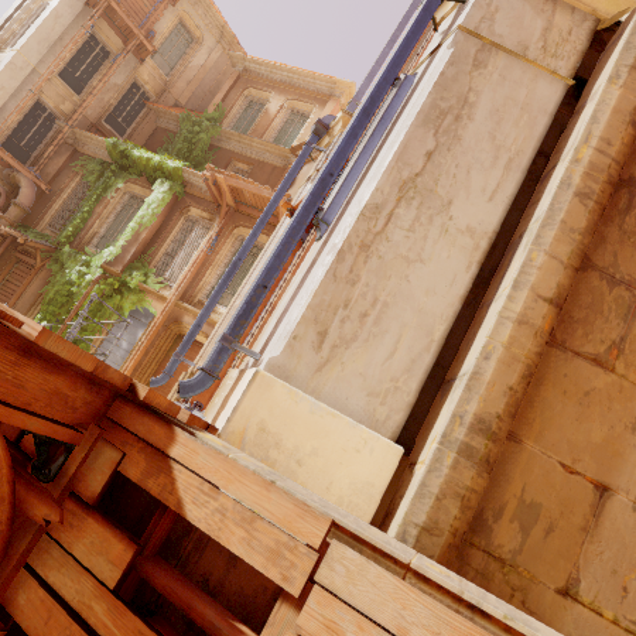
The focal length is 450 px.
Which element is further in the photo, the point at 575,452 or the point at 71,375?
the point at 575,452

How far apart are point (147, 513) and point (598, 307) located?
3.08 metres

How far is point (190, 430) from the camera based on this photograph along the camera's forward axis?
2347mm

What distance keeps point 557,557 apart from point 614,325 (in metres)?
1.52

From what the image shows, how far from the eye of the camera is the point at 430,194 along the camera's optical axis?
3506mm

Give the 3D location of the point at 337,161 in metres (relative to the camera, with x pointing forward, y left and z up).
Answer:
(3.67, -0.13, 1.19)

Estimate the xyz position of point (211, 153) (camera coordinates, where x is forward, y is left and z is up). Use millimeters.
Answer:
(20601, 4791, 7202)

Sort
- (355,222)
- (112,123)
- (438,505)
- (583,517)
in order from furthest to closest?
1. (112,123)
2. (355,222)
3. (583,517)
4. (438,505)

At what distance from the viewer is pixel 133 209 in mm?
17350

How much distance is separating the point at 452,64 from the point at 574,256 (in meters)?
1.88

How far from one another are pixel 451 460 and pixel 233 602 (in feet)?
4.61

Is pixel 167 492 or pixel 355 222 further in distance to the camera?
pixel 355 222

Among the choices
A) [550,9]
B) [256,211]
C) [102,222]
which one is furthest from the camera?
[102,222]

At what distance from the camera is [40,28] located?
18.0 metres

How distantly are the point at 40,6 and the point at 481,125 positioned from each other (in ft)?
77.6

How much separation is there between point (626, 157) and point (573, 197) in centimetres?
56

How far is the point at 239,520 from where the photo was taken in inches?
71.2

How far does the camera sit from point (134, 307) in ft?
49.2

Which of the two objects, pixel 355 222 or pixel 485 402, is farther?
pixel 355 222

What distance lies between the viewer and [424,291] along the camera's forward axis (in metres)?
3.27

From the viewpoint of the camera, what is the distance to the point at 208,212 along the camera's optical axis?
53.7 ft

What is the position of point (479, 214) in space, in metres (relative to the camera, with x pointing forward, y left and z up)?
(3.51, -1.17, 0.74)

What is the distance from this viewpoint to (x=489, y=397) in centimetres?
273
